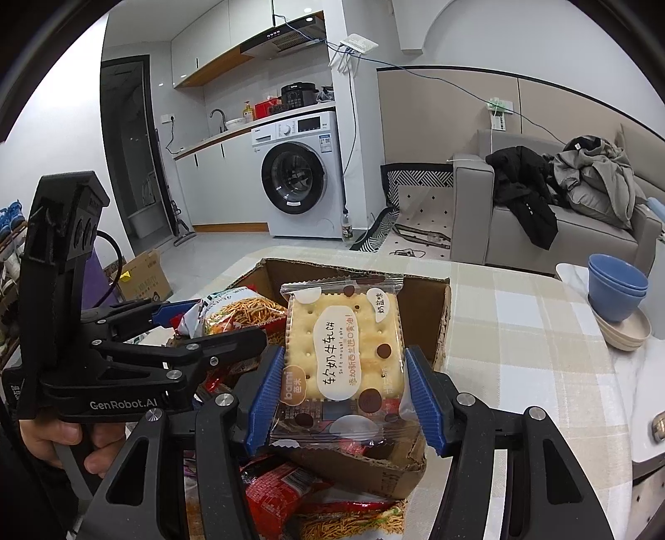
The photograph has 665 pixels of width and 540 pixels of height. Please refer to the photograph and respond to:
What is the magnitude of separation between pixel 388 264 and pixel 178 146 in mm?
3075

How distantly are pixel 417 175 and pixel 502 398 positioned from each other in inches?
87.20

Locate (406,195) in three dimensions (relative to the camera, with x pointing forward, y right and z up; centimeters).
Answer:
(221.4, 57.3, 86.3)

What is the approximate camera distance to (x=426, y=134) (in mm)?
1850

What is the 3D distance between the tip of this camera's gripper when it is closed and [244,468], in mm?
139

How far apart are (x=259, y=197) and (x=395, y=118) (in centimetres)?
141.7

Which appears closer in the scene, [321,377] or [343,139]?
[321,377]

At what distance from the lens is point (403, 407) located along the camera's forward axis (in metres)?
0.10

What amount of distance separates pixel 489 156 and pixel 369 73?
118.1 centimetres

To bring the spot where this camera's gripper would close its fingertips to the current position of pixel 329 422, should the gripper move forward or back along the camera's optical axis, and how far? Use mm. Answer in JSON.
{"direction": "back", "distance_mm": 28}

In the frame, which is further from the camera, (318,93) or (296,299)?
(318,93)

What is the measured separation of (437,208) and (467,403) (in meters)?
2.36

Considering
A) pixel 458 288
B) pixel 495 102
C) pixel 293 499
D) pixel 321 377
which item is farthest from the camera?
pixel 495 102

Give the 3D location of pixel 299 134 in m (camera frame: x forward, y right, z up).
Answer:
(1.547, -0.318, 1.090)

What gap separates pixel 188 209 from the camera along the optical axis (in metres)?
2.56

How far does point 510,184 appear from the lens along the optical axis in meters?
1.02

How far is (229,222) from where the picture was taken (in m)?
2.40

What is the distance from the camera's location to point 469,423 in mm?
60

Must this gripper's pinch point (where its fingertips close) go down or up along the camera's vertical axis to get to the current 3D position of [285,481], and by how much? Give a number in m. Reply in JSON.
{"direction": "down", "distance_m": 0.113}

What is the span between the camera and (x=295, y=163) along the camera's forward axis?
175.7 cm

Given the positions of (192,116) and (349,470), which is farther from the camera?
(192,116)

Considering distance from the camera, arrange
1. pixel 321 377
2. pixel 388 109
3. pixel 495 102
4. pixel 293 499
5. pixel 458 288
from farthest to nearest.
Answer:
pixel 388 109 → pixel 495 102 → pixel 458 288 → pixel 293 499 → pixel 321 377

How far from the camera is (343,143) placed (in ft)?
4.97

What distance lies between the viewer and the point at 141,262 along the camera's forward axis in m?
1.19

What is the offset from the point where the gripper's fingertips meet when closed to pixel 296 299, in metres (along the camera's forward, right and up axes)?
(0.000, -0.026, 0.031)

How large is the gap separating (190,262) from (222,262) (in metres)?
0.44

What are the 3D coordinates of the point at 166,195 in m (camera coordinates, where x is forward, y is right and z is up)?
(2.301, -2.083, 1.087)
